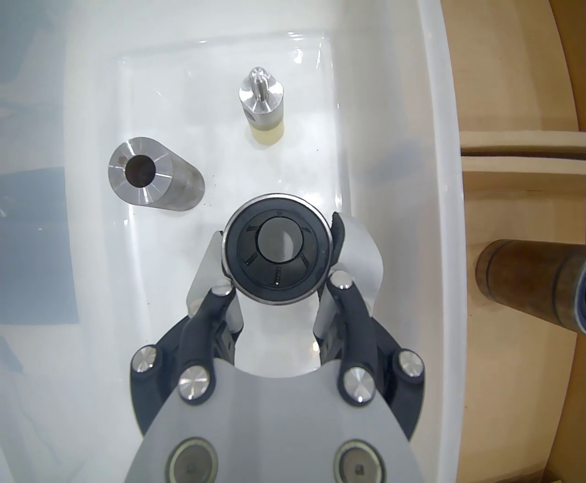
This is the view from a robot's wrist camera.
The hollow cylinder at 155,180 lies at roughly 12.0 centimeters from the camera.
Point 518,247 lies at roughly 14.3 centimeters from the camera.
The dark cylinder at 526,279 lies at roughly 12.9 centimeters from the camera.
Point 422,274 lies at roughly 8.6 centimeters from the camera.
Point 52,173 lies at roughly 16.6 centimeters from the camera.
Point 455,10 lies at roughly 16.1 centimeters from the camera.
